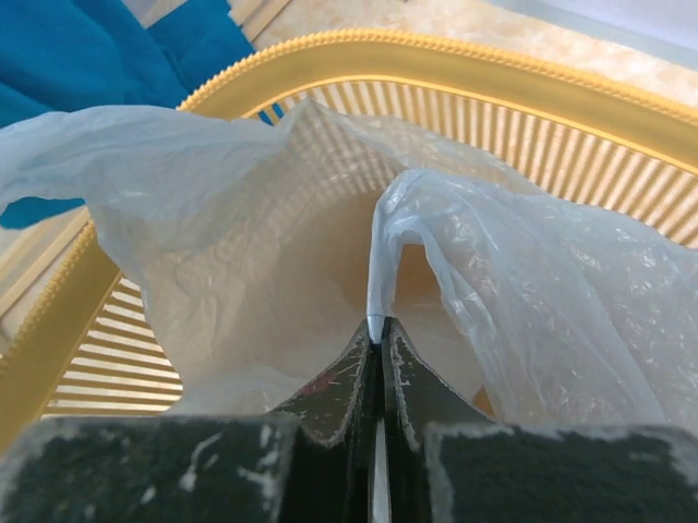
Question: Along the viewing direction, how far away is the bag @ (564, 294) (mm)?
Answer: 148 millimetres.

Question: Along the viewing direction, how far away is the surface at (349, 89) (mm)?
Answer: 187 millimetres.

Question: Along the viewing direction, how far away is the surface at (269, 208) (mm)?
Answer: 175 millimetres.

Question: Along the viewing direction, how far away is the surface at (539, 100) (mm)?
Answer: 154 millimetres.

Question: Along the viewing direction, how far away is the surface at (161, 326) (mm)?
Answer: 169 millimetres.

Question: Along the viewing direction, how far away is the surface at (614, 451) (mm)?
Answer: 31 millimetres.

